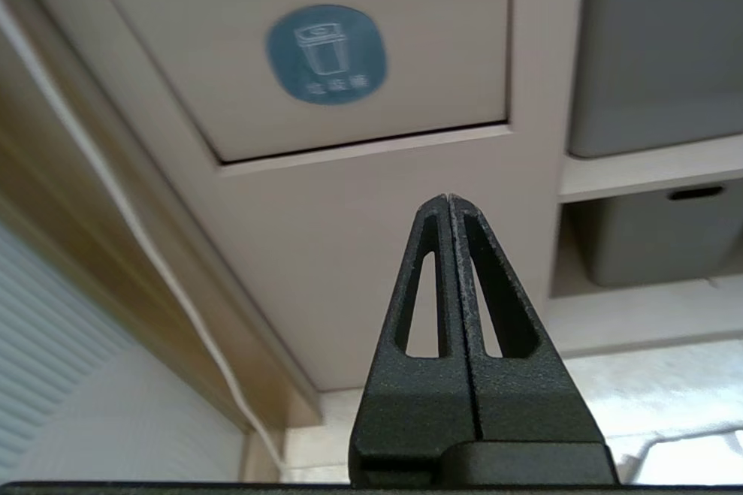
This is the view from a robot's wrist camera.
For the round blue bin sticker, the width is 9.6 centimeters.
